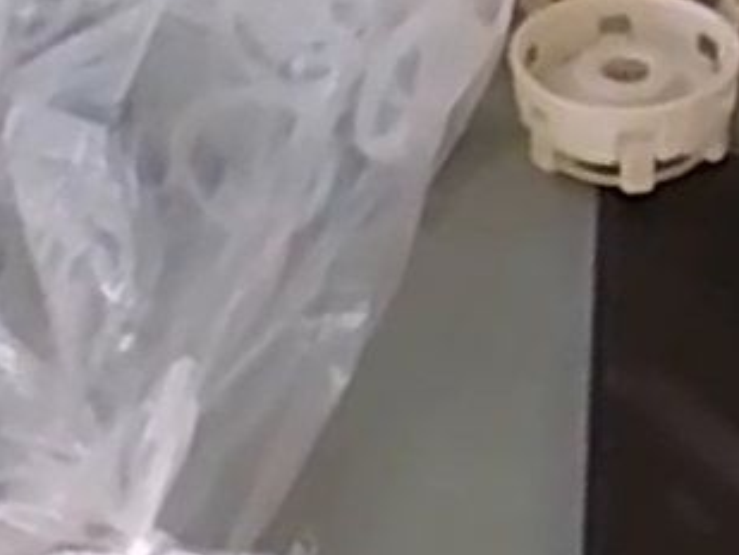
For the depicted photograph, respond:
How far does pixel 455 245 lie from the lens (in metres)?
0.535

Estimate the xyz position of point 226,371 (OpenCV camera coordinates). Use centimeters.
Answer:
(-3.5, 2.3, 45.4)

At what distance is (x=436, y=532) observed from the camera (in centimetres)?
48.5

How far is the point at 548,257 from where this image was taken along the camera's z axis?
535 mm

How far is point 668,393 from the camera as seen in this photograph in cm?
49.6

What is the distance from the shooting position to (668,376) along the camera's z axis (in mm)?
500

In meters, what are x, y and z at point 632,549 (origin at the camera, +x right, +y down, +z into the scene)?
(0.069, 0.071, 0.476)

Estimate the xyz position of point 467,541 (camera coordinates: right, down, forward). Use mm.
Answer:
(26, 70, 484)

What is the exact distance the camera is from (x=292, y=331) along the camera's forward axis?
0.458m

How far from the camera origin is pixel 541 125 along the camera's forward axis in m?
0.530

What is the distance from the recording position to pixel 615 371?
50.1 cm

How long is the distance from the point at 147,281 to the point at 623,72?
17.4 centimetres

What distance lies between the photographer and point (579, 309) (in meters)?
0.525
